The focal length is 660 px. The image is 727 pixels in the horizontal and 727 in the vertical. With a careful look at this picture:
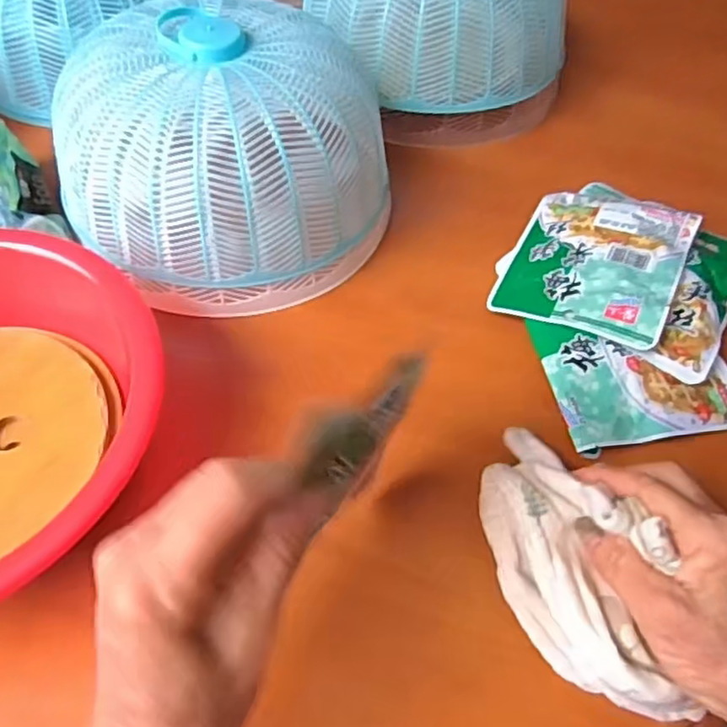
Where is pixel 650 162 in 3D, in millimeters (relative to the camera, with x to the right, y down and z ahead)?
(248, -174, 572)

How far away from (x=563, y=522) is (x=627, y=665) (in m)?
0.07

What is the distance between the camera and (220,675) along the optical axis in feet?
0.71

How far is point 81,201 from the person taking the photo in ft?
1.44

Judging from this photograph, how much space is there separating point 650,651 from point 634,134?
0.46 m

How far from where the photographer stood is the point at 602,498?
0.31m

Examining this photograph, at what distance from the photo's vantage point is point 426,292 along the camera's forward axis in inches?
18.42

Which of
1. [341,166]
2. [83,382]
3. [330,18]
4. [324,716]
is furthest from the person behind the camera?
[330,18]

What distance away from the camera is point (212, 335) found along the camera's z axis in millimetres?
445

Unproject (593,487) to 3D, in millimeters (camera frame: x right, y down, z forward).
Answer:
(110, 59, 317)

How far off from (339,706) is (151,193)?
0.998ft

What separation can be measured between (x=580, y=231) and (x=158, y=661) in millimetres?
400

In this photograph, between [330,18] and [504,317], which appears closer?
[504,317]

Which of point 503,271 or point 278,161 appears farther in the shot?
point 503,271

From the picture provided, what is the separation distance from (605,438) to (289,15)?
362 millimetres

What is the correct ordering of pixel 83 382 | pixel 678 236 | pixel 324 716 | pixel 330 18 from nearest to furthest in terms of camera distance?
pixel 324 716 < pixel 83 382 < pixel 678 236 < pixel 330 18

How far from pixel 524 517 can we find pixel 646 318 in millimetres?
175

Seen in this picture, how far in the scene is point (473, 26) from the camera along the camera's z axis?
51.1 centimetres

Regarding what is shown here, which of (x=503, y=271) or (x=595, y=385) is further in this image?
(x=503, y=271)

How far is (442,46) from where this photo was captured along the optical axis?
0.52 m

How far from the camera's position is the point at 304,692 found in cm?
31.9

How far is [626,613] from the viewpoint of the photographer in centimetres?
29.7

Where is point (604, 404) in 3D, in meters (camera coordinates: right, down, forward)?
(0.147, 0.025, 0.405)
